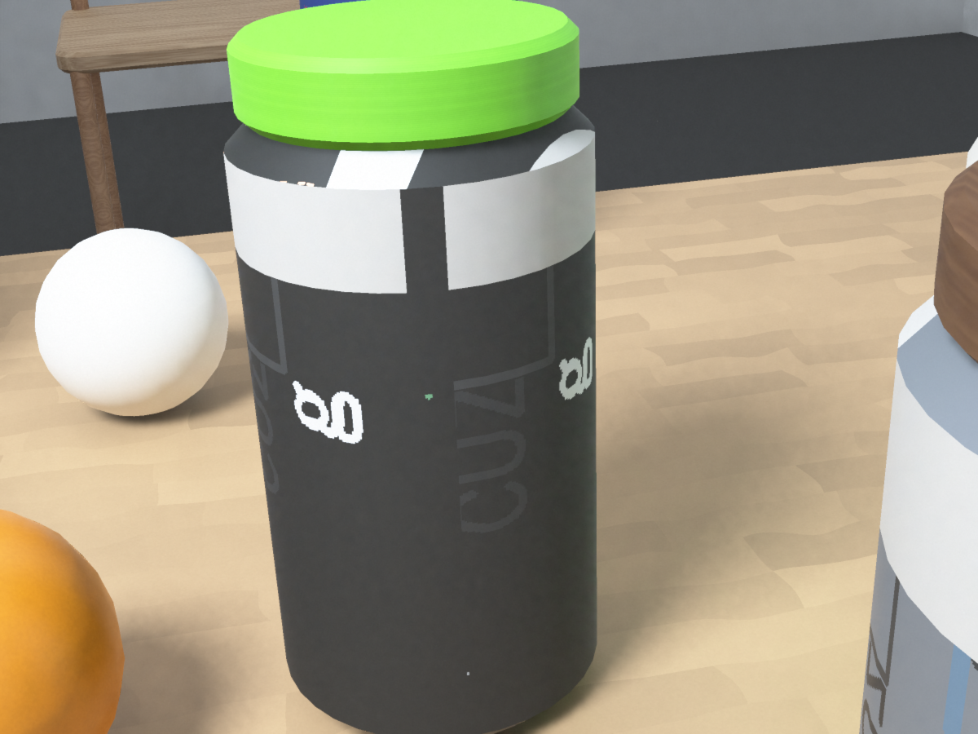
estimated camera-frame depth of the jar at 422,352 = 22.3 cm
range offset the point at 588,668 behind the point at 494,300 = 5.3 cm
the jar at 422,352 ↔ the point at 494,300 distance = 1.5 cm
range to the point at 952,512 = 13.7 cm
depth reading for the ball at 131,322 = 37.4 cm
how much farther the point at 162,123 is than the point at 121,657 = 311.5 cm
